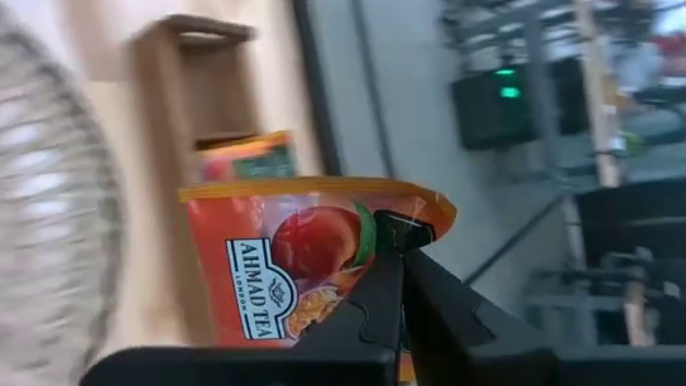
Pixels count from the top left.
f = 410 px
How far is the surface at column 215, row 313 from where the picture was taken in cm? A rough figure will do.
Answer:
12cm.
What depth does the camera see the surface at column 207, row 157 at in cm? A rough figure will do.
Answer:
32cm.
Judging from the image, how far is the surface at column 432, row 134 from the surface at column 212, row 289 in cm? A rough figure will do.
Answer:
237cm.
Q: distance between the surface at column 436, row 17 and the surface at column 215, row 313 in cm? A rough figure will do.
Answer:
282cm.
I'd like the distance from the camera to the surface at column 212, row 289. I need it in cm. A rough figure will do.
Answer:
12cm.
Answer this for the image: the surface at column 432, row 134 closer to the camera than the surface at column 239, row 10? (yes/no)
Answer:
No.
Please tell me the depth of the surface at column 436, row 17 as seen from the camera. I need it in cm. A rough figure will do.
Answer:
261cm.
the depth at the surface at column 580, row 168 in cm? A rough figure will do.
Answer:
260cm.
